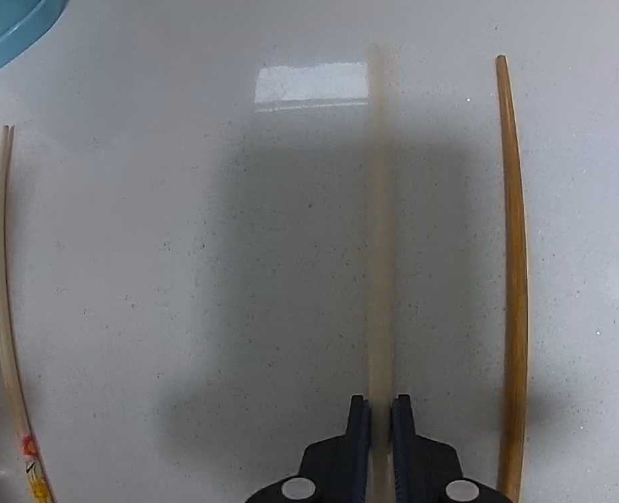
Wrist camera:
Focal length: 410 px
Q1. Tell me the distance between the camera and the surface at (106, 215).
A1. 6.1in

Q2. What's nearer the camera in this picture, the surface at (450, 3) or the surface at (153, 394)?
A2. The surface at (153, 394)

Q3. Which is the more faraway one, the surface at (199, 24) or the surface at (181, 368)?
A3. The surface at (199, 24)

Q4. Could you estimate how far the surface at (507, 379) is from the camera?
A4. 4.7in

Q5. depth from camera for the surface at (237, 497)
A5. 4.6in

Q6. In the actual world, the surface at (237, 497) is how far from the surface at (106, 215)?
A6. 4.6in

